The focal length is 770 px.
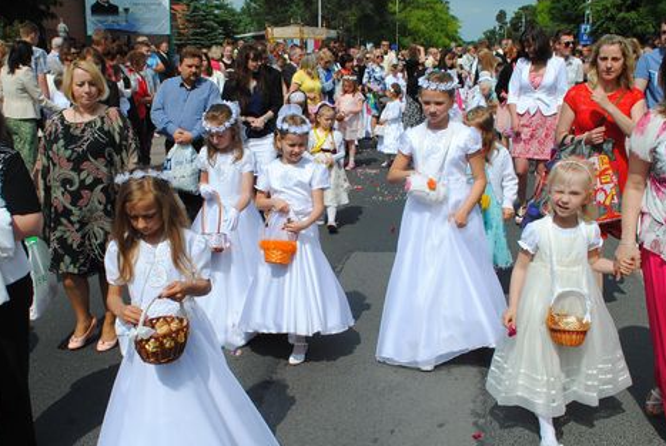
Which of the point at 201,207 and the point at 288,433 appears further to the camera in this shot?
the point at 201,207

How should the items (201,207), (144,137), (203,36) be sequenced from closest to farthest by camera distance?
1. (201,207)
2. (144,137)
3. (203,36)

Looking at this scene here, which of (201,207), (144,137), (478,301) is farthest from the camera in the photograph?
(144,137)

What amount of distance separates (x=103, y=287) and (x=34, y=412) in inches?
53.7

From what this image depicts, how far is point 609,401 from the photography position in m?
4.55

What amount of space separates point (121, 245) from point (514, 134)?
5.84 metres

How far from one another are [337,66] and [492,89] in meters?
7.51

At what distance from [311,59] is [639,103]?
26.1ft

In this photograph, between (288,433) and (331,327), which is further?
(331,327)

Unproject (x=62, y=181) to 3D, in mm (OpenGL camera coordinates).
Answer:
(-1859, 284, -5242)

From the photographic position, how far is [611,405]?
14.8 feet

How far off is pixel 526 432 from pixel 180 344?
2083 mm

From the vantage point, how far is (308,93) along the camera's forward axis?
1197 cm

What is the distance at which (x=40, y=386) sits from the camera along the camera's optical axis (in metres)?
4.88

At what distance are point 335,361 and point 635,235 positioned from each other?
222 cm

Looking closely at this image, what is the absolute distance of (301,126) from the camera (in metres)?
5.37

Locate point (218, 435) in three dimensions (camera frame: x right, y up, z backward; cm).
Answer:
(-49, -92, -330)

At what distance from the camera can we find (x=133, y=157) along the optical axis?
5.32 meters

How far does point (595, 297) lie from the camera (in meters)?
4.01

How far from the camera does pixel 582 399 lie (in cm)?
400

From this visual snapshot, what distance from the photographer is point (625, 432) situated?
4171 mm

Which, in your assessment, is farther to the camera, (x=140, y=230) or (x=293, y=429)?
(x=293, y=429)

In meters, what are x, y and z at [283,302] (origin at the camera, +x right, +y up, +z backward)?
(-0.34, -0.54, -5.21)
